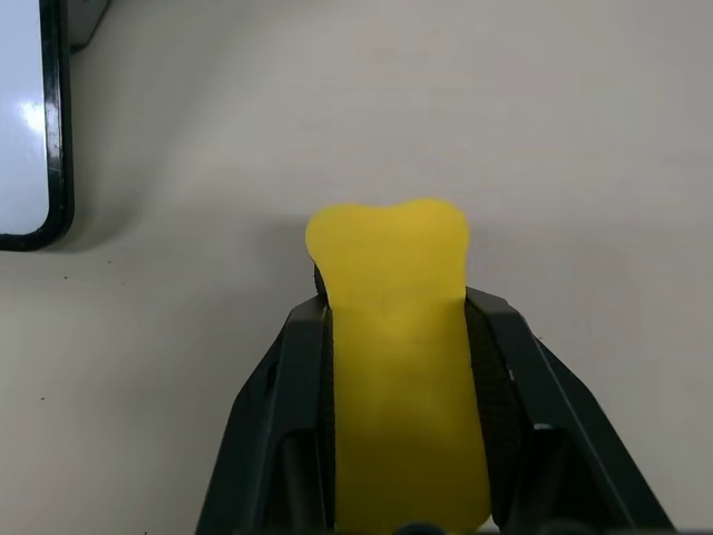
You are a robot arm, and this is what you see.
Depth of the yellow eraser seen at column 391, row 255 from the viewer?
0.094 m
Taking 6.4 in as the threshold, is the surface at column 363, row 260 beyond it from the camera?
No
